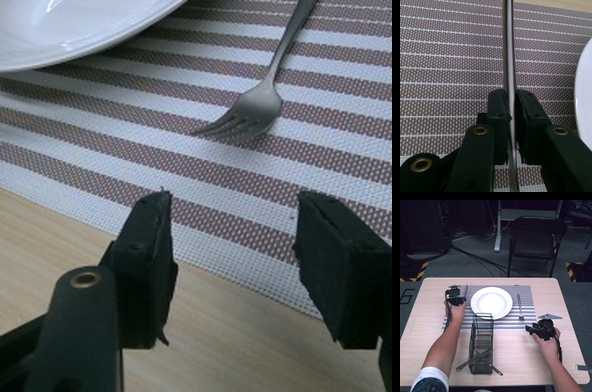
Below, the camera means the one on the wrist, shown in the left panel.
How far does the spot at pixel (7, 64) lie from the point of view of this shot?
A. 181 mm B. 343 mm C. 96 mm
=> A
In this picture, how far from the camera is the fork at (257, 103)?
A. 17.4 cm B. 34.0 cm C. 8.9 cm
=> A
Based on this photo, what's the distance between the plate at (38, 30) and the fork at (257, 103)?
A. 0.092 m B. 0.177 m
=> B
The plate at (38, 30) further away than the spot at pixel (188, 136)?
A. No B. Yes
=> B
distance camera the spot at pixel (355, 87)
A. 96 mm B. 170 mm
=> B
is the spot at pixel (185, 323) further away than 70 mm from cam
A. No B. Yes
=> B
